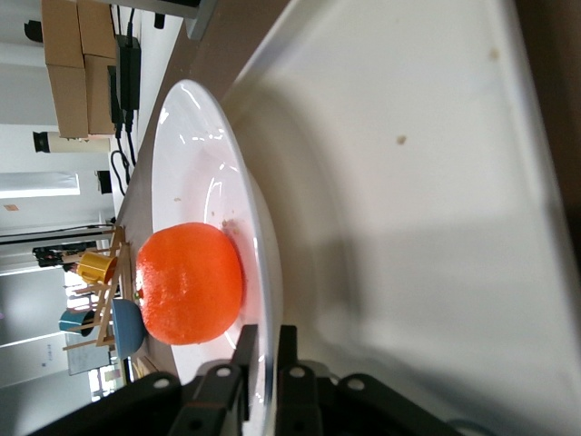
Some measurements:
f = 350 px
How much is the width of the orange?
Approximately 0.058 meters.
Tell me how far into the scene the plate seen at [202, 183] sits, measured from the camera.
Approximately 0.249 meters.
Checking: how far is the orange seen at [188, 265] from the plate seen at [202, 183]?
Approximately 0.072 meters.
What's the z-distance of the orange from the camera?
Approximately 0.198 meters.
